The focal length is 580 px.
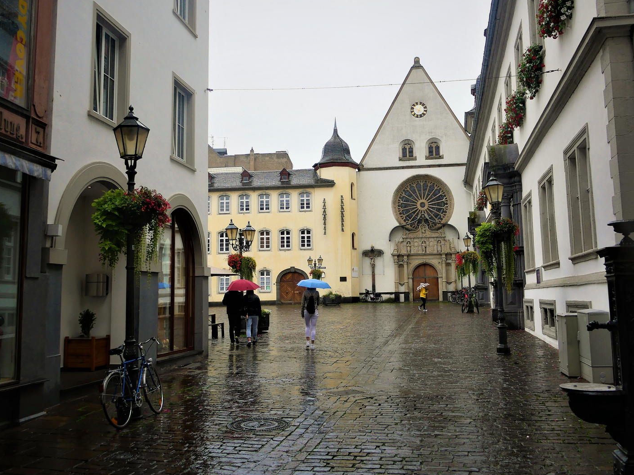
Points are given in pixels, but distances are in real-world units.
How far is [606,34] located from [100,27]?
8.31 m

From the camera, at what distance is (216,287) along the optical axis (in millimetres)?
49752

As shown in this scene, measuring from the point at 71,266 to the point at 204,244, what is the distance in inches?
145

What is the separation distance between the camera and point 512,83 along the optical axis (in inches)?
774

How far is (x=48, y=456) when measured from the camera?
5.76 m

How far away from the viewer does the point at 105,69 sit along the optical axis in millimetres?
10332

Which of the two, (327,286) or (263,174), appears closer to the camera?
(327,286)

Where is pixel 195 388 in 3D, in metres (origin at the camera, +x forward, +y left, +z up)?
(9.51, 1.99, -2.48)

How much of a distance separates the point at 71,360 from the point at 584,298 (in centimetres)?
959

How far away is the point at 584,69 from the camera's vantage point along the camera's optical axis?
10306 mm

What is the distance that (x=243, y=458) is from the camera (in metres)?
5.58

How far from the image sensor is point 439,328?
20.7 metres

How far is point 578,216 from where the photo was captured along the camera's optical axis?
12.2 metres

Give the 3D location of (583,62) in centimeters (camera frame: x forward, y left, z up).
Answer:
(1008, -459, 302)

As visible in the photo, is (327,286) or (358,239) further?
(358,239)

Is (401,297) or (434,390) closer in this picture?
(434,390)

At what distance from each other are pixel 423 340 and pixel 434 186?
3425cm

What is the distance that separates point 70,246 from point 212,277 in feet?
125

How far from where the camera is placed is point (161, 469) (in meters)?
5.29

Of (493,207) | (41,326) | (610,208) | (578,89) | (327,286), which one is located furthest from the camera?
(327,286)

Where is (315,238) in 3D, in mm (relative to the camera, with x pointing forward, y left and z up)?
(49127, 153, -57)

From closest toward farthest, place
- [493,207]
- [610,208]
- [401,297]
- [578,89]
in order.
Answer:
[610,208] → [578,89] → [493,207] → [401,297]

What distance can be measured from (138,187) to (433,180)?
40661 millimetres
